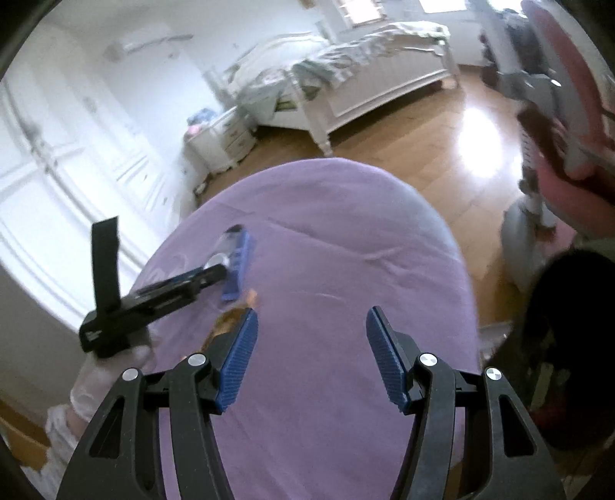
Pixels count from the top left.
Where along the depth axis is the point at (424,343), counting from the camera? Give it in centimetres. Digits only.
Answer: 13.1
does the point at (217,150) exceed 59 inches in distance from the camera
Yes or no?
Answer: Yes.
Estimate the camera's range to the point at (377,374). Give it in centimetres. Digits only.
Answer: 13.4
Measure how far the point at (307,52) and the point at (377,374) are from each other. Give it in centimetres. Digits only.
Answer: 397.6
